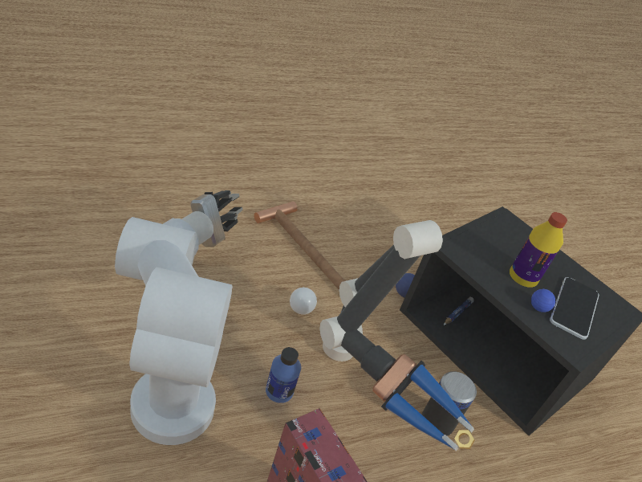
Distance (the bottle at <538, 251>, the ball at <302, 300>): 0.47 metres
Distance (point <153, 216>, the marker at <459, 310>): 0.73 metres
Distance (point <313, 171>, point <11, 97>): 0.83 metres
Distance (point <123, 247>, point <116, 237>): 0.30 metres
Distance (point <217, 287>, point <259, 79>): 1.22 metres
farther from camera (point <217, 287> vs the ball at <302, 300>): the ball at <302, 300>
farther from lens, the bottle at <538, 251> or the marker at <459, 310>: the marker
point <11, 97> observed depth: 1.68 metres
